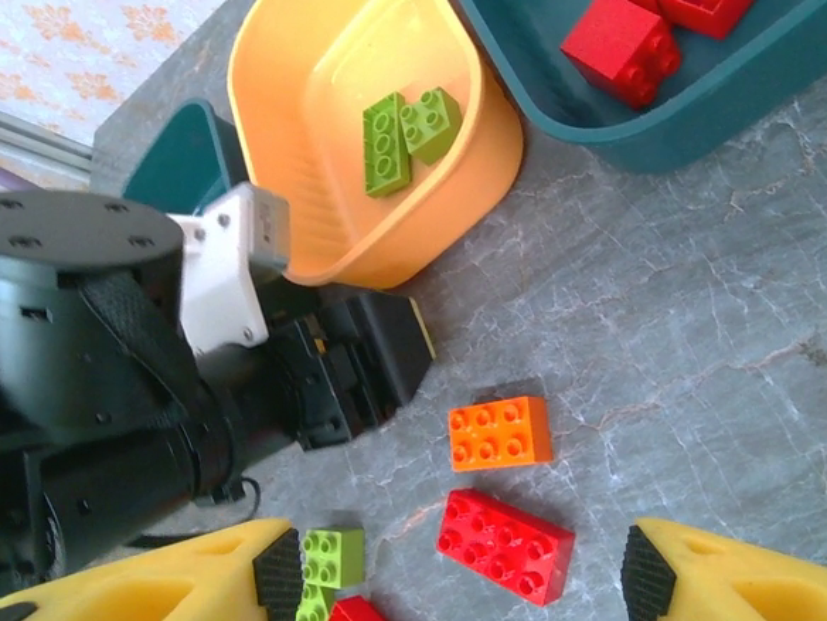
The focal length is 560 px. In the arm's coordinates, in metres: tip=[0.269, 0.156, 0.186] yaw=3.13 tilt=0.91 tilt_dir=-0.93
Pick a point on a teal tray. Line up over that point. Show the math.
Teal tray: at (765, 71)
Going straight down, the gripper lands at: (718, 493)
Error right in the picture ≈ 0.041 m
Error up in the picture ≈ 0.149 m
Picture right, in the arm's axes = (cos(yaw), sin(yaw)) = (cos(3.13), sin(3.13)) = (-1.000, 0.012)
Picture up, in the arm's axes = (-sin(yaw), cos(yaw)) = (-0.012, -1.000)
Move = error right × picture right + error up × picture up = 0.041 × (-1.000, 0.012) + 0.149 × (-0.012, -1.000) = (-0.043, -0.149) m
Goal = tip + move = (0.269, 0.156) + (-0.043, -0.149) = (0.226, 0.007) m
Distance to move = √((-0.043)² + (-0.149)²) = 0.155 m
Lined up to begin with (within 0.02 m)? 0.155 ≥ 0.02, so no
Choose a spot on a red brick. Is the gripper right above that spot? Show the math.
Red brick: at (506, 543)
Going straight down, the gripper lands at: (718, 493)
Error right in the picture ≈ -0.090 m
Error up in the picture ≈ -0.024 m
Picture right, in the arm's axes = (cos(yaw), sin(yaw)) = (cos(3.13), sin(3.13)) = (-1.000, 0.012)
Picture up, in the arm's axes = (-sin(yaw), cos(yaw)) = (-0.012, -1.000)
Move = error right × picture right + error up × picture up = -0.090 × (-1.000, 0.012) + (-0.024) × (-0.012, -1.000) = (0.090, 0.023) m
Goal = tip + move = (0.269, 0.156) + (0.090, 0.023) = (0.359, 0.179) m
Distance to move = √(0.090² + 0.023²) = 0.093 m
Lined up (within 0.02 m)? 0.093 ≥ 0.02, so no
